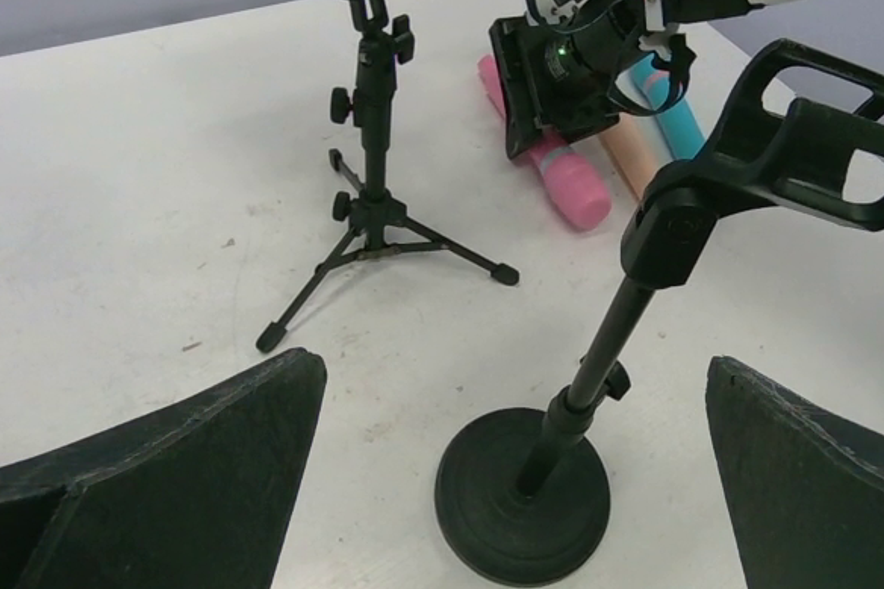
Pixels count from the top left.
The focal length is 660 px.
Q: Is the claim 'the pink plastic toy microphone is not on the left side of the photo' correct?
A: Yes.
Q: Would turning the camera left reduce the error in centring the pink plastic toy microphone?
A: No.
